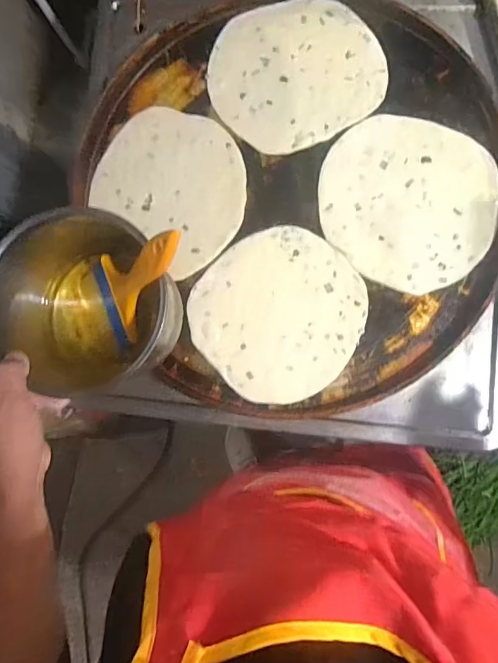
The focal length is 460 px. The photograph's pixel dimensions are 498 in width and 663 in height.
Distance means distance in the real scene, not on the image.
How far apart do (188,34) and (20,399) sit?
1.761 feet

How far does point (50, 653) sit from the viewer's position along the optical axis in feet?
1.192

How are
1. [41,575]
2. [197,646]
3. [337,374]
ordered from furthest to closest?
1. [337,374]
2. [41,575]
3. [197,646]

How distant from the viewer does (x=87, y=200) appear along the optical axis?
634 mm

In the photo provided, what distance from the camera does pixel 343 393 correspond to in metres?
0.576

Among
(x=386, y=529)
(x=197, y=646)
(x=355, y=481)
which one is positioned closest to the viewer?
(x=197, y=646)

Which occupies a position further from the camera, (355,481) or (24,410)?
(355,481)

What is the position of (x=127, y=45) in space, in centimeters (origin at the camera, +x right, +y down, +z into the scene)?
(-17.9, -42.9, 69.1)

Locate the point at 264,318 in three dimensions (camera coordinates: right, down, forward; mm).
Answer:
(23, -17, 604)

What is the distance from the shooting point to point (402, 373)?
1.871 feet

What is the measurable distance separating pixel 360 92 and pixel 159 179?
0.292 meters

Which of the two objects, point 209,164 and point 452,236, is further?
point 209,164

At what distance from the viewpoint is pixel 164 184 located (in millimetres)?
632

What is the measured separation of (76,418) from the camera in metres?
1.187

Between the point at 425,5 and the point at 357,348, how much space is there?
1.589 ft

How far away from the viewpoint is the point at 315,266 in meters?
0.597

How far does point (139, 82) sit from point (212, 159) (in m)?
0.151

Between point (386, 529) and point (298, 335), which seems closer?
point (386, 529)

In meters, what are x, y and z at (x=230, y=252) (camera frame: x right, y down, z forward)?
(-0.022, -0.107, 0.617)

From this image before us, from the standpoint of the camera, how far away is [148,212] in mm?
630

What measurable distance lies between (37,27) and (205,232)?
0.825 metres

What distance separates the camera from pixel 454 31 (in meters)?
0.612
